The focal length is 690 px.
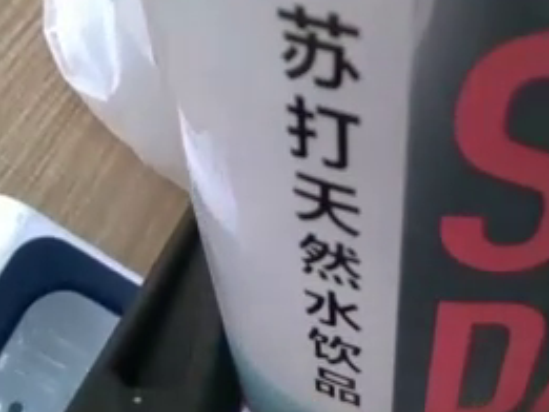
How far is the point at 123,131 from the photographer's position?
27.6cm

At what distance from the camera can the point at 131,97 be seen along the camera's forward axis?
26.0 centimetres

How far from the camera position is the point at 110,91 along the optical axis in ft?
0.848

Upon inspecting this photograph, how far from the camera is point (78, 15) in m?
0.250
